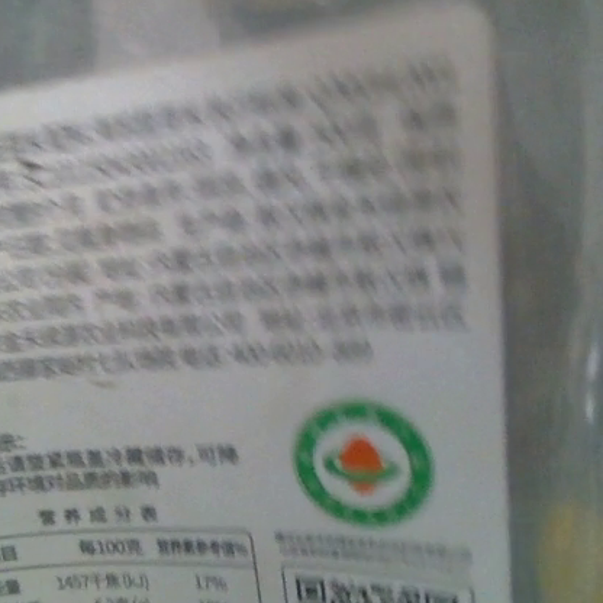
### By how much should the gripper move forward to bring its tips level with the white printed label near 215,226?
1.1 in

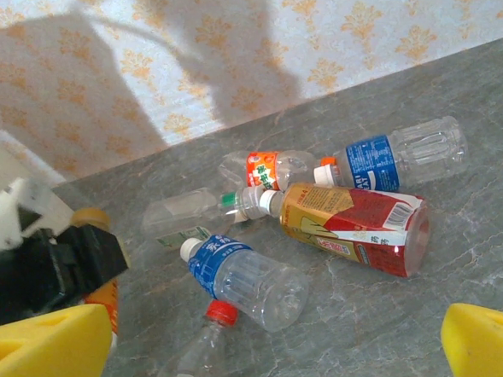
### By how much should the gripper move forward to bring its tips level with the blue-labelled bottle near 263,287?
6.4 in

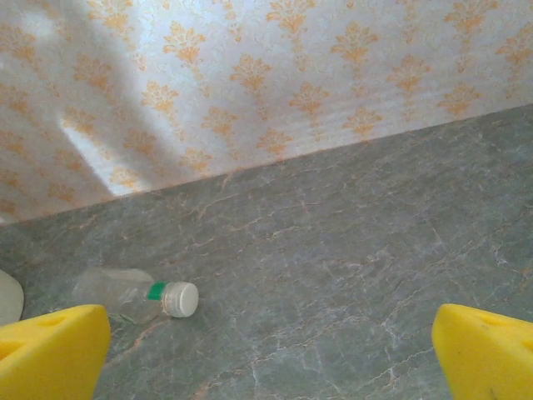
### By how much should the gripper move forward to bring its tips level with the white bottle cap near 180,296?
8.6 in

